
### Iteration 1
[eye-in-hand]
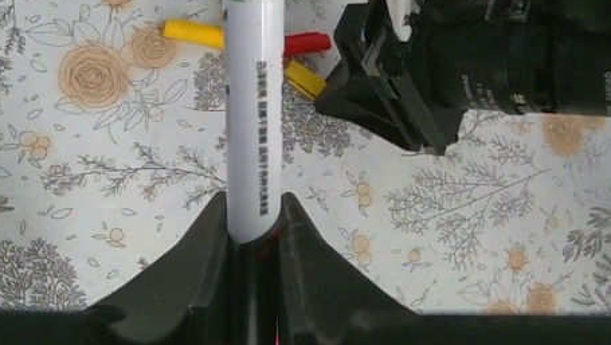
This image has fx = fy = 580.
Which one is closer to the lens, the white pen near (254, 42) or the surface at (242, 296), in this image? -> The white pen near (254, 42).

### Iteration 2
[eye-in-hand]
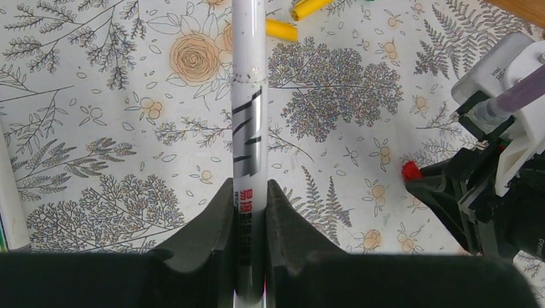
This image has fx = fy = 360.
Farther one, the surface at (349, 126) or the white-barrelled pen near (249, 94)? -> The surface at (349, 126).
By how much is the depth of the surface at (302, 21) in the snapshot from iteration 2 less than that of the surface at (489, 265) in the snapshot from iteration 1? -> 0.127 m.
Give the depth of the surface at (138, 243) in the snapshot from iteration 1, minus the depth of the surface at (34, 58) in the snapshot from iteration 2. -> 0.082 m.
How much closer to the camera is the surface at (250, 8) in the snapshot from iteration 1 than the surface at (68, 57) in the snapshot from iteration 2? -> 0.165 m.
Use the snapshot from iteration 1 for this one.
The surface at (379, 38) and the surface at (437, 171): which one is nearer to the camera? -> The surface at (379, 38).
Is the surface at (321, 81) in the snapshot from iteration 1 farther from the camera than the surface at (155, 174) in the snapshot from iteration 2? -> Yes.
